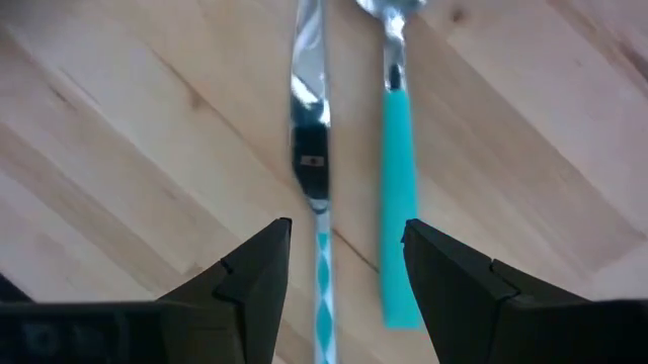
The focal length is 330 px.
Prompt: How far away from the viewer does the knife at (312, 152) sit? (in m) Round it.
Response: 0.15 m

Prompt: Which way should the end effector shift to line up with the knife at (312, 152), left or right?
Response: left

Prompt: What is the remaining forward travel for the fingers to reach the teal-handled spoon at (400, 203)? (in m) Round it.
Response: 0.04 m

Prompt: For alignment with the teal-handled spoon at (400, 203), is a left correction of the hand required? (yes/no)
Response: no

